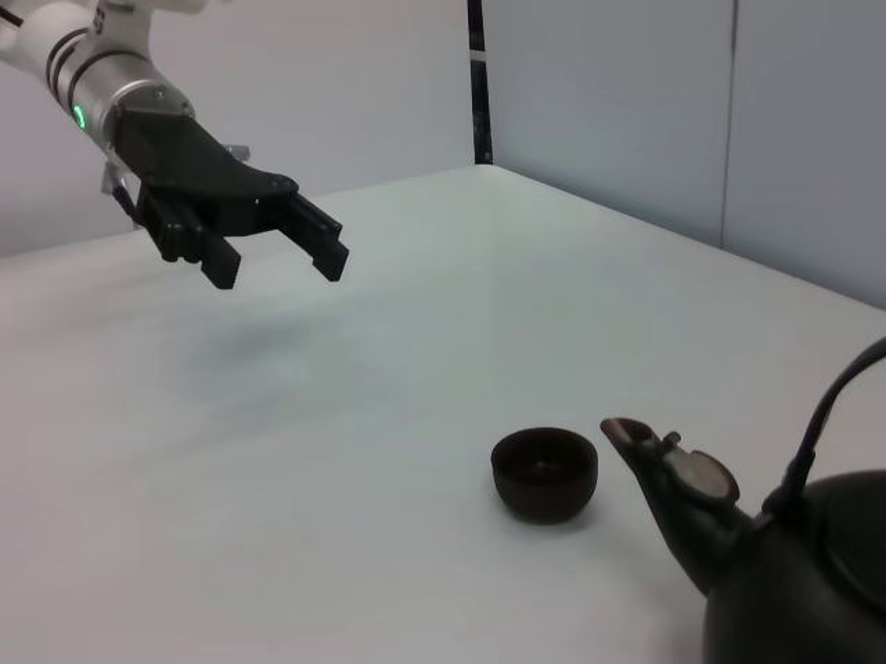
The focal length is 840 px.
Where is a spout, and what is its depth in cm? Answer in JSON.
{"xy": [690, 491], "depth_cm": 29.7}
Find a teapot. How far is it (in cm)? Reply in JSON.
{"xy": [792, 577], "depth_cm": 24.9}
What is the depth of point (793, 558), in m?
0.253
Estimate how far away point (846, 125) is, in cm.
58.9
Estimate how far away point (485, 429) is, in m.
0.482
